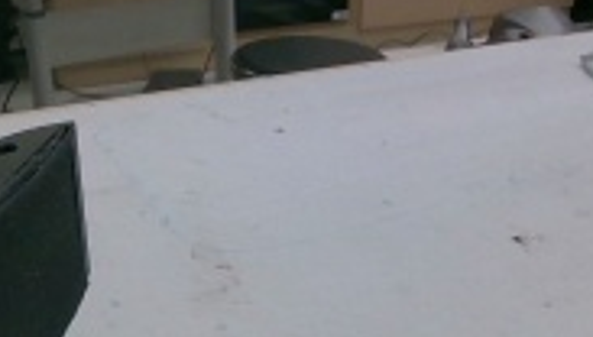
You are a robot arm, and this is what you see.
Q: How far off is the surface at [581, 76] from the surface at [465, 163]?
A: Approximately 26.8 centimeters.
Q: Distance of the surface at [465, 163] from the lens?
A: Approximately 40.4 centimeters.
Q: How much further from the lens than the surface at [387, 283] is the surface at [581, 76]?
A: Approximately 33.3 centimeters.
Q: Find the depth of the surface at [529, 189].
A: Approximately 36.8 centimeters.
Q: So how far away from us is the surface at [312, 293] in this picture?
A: Approximately 27.1 centimeters.
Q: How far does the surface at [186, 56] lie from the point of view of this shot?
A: Approximately 209.7 centimeters.
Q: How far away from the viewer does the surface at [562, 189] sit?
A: Approximately 36.8 centimeters.
